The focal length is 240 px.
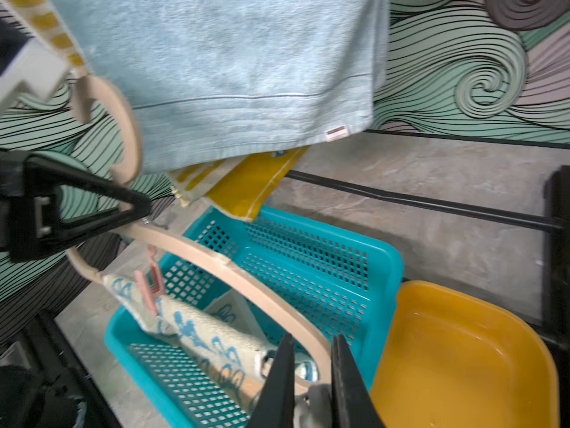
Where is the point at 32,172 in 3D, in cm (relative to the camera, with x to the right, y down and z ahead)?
(-16.1, -2.5, 17.4)

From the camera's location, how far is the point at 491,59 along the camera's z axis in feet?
1.348

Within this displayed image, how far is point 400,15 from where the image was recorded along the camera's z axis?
0.456 m

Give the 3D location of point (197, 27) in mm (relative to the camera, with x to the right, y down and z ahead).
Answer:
(-84, -169, 244)

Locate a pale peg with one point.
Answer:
(311, 404)

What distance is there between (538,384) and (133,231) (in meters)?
0.414

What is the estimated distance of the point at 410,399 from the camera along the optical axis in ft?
0.909

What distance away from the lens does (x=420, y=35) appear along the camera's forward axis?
456 millimetres

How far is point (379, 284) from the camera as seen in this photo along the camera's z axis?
32.4 cm

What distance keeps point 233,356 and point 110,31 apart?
302mm

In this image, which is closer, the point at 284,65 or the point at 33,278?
the point at 284,65

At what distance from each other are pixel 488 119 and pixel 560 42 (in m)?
0.148

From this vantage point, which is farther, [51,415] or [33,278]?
[33,278]

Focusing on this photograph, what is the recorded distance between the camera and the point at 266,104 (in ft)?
0.982

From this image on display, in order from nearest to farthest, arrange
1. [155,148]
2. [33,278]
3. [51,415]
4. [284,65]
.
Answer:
[284,65]
[155,148]
[51,415]
[33,278]

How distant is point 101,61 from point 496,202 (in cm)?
57.7

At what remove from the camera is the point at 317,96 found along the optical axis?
28.9cm

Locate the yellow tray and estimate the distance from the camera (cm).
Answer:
[463, 352], 28.1 cm

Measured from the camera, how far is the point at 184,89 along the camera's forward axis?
28.1 cm
